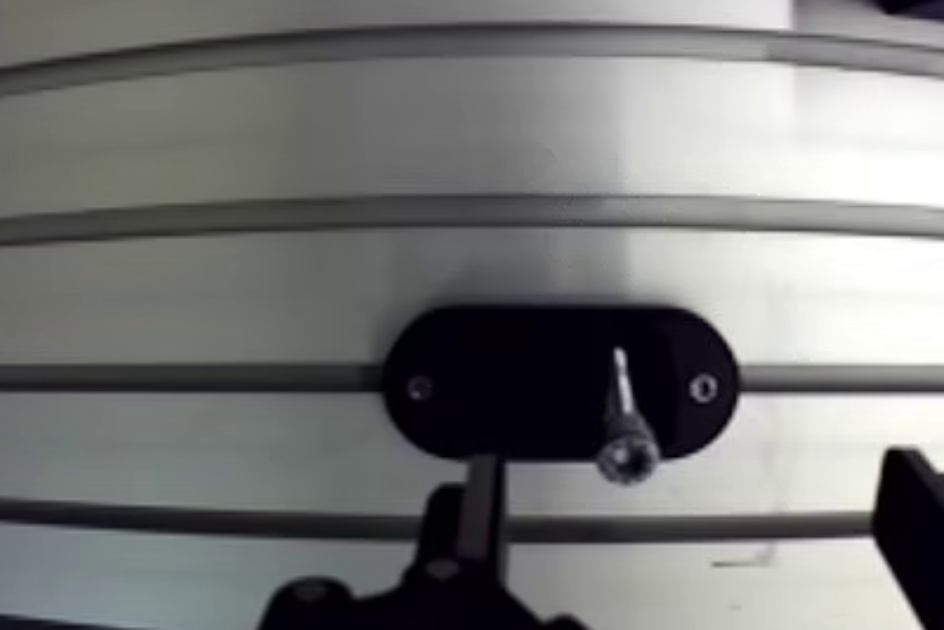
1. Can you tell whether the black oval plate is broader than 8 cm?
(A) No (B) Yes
A
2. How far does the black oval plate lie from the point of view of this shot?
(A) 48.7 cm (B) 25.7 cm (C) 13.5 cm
B
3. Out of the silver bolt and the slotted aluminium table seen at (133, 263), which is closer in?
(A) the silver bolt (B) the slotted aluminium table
A
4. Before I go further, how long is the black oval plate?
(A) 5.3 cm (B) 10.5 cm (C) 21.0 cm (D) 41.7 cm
B
